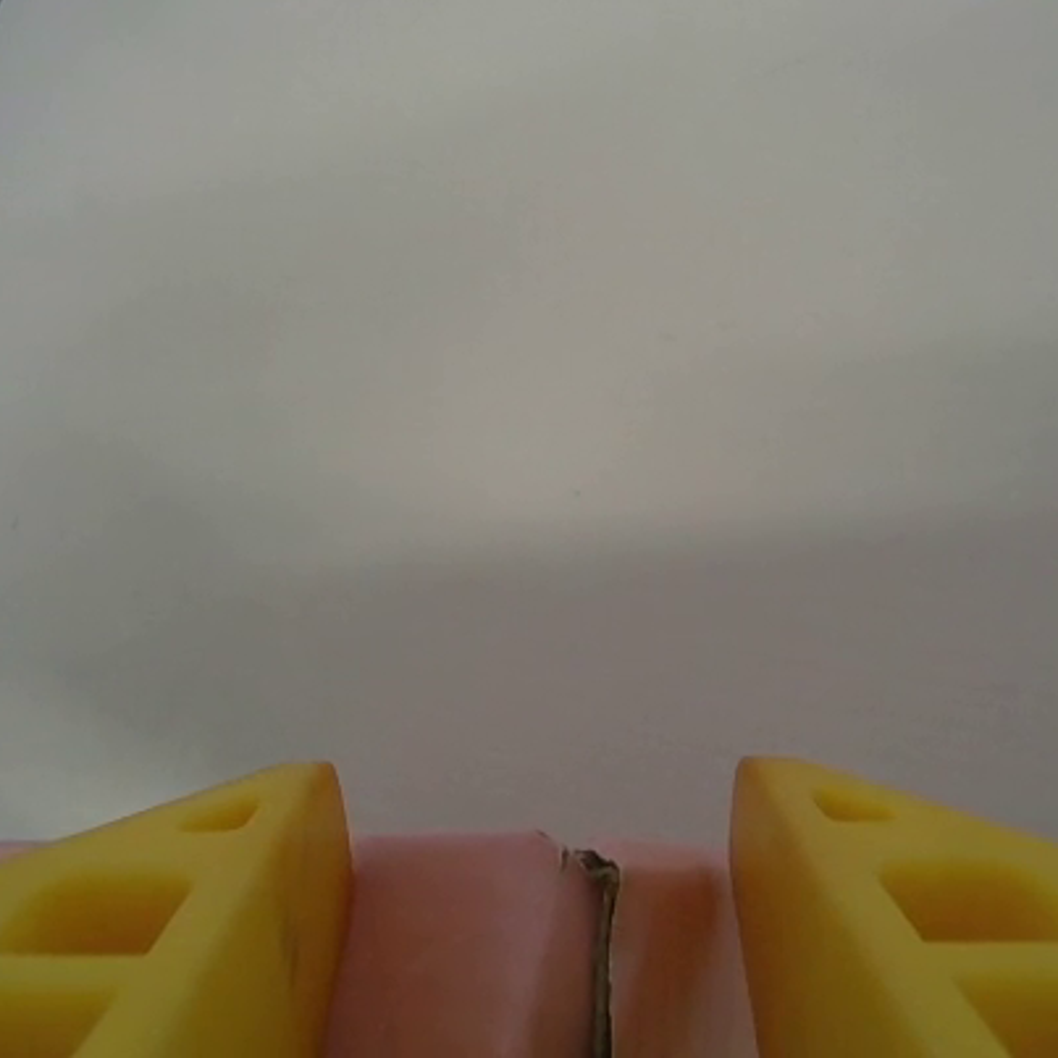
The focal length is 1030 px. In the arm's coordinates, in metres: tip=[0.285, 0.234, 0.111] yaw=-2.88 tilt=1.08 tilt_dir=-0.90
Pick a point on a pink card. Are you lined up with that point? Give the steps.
Pink card: pixel (476, 943)
Going straight down, the gripper lands at: (557, 818)
Gap right in the image ≈ -0.006 m
Gap up in the image ≈ -0.011 m
Image right, in the arm's axes = (cos(yaw), sin(yaw)) = (cos(-2.88), sin(-2.88)) = (-0.966, -0.259)
Image up, in the arm's axes = (-sin(yaw), cos(yaw)) = (0.259, -0.966)
Move = gap right × image right + gap up × image up = -0.006 × (-0.966, -0.259) + (-0.011) × (0.259, -0.966) = (0.003, 0.012) m
New position = tip + move = (0.285, 0.234) + (0.003, 0.012) = (0.288, 0.246) m
Distance to move = √(0.003² + 0.012²) = 0.012 m
Lined up (within 0.02 m)? 0.012 < 0.02, so yes
